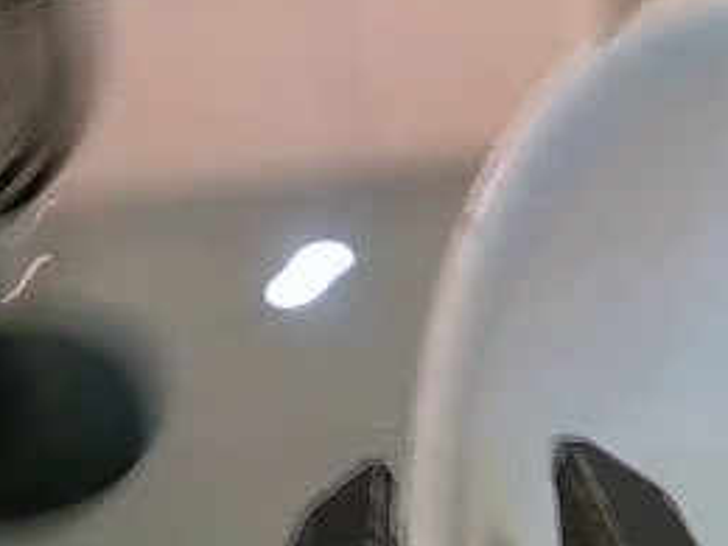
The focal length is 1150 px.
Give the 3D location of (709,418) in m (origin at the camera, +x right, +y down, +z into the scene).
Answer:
(0.044, 0.019, 0.145)

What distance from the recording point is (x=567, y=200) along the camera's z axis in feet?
0.402

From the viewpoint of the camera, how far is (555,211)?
121 millimetres

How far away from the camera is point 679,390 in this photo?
14.3cm

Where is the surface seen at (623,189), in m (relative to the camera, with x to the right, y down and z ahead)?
(0.030, -0.009, 0.131)

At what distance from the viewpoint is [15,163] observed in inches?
37.80

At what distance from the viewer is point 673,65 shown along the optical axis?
12.8cm

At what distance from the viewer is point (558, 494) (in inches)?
3.98

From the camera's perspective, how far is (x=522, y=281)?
119 mm

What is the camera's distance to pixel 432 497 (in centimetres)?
8.8

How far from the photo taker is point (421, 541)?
8.7 centimetres

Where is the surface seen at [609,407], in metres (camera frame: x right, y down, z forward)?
(0.029, 0.016, 0.134)
